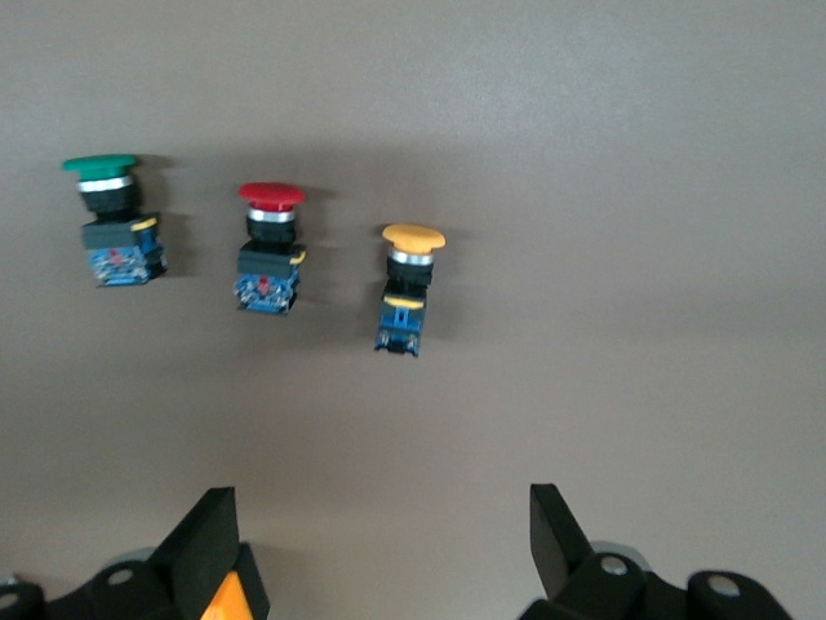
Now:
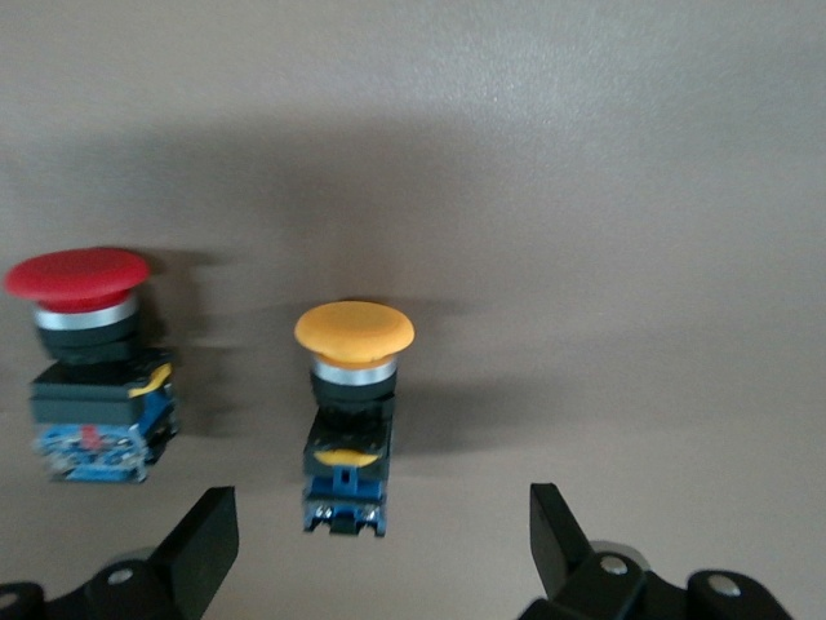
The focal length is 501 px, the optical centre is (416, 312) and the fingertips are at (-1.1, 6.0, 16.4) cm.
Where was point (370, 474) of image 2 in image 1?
[414, 316]
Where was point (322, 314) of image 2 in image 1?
[395, 226]
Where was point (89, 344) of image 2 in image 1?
[273, 230]
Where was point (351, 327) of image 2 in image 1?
[412, 232]
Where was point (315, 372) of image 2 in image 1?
[390, 256]
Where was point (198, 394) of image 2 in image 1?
[313, 275]
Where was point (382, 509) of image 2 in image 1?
[418, 341]
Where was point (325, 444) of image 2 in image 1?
[393, 295]
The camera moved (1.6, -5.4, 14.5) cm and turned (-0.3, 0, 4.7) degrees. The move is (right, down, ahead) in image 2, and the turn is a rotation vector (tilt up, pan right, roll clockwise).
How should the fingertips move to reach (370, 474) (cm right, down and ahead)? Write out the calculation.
Same point in image 1: (414, 316)
Lens distortion: small
Corrected for the turn = (414, 316) rotated by (0.3, 0, -4.7) degrees = (414, 314)
Disparity in y = 314 - 474 = -160 px
Pixels from centre = 314 - 312 = 2 px
Depth = (focal length * move down - pixels from centre * move ahead) / disparity = (501 * (-5.4) - 2 * 14.5) / (-160) = (-2705.4 - 29) / (-160) = -2734.4 / (-160) = 17.1 cm
Right of the camera = (x - centre x) * depth / focal length = (370 - 416) * 17.1 / 501 = -1.6 cm
Down from the camera = (y - centre y) * depth / focal length = (474 - 312) * 17.1 / 501 = 5.5 cm
Offset = (right, down, depth) - fingertips = (-1.6, 5.5, 17.1) - (-1.1, 6.0, 16.4) = (-0.5, -0.5, 0.7) cm
Between the fingers? maybe
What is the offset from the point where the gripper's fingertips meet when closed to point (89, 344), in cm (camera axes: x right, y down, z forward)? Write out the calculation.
Same point in image 1: (273, 230)
Lens distortion: small
Corrected for the turn = (273, 230) rotated by (0.3, 0, -4.7) degrees = (267, 239)
Disparity in x = 267 - 89 = 178 px
Pixels from centre = 267 - 416 = -149 px
Depth = (focal length * move right - pixels from centre * move ahead) / disparity = (501 * 1.6 - (-149) * 14.5) / 178 = (801.6 - (-2160.5)) / 178 = 2962.1 / 178 = 16.6 cm
Right of the camera = (x - centre x) * depth / focal length = (89 - 416) * 16.6 / 501 = -10.8 cm
Down from the camera = (y - centre y) * depth / focal length = (344 - 312) * 16.6 / 501 = 1.1 cm
Offset = (right, down, depth) - fingertips = (-10.8, 1.1, 16.6) - (-1.1, 6.0, 16.4) = (-9.7, -4.9, 0.2) cm
Between the fingers? no
